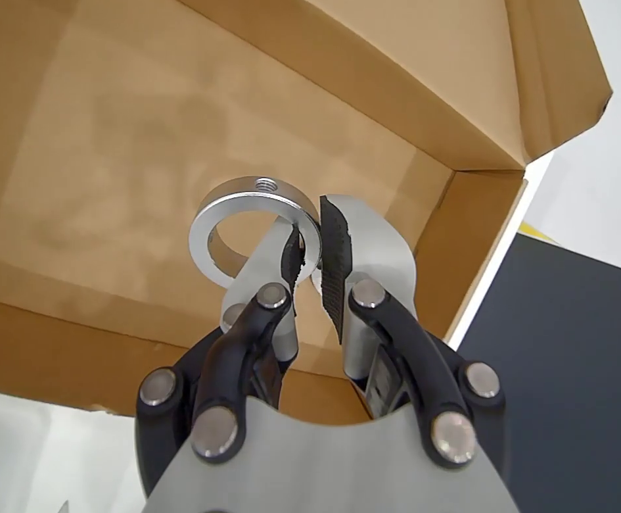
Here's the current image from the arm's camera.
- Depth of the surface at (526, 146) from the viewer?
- 0.190m or so.
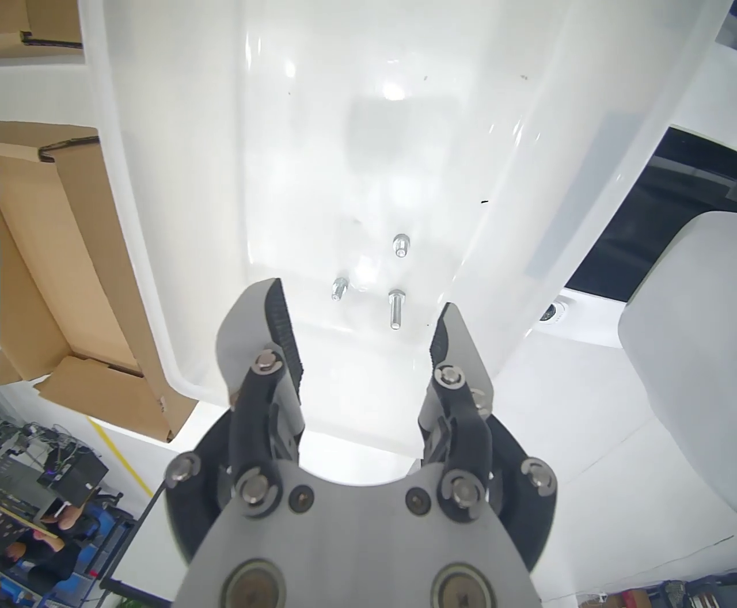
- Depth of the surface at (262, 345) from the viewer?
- 0.098m or so.
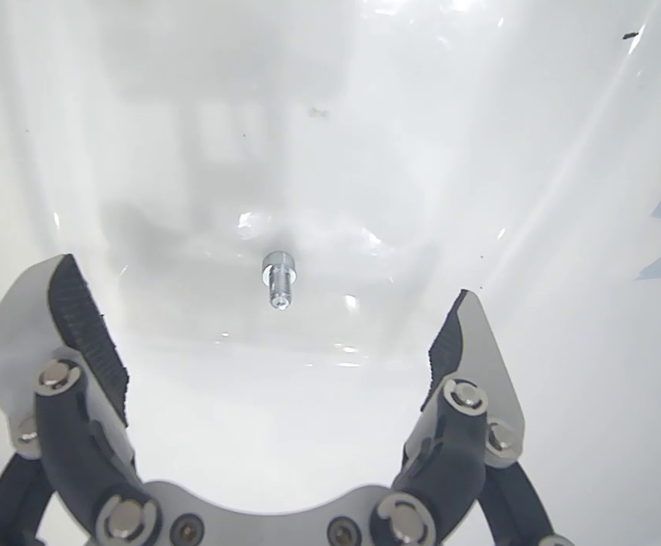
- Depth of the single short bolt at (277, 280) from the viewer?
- 0.132m or so.
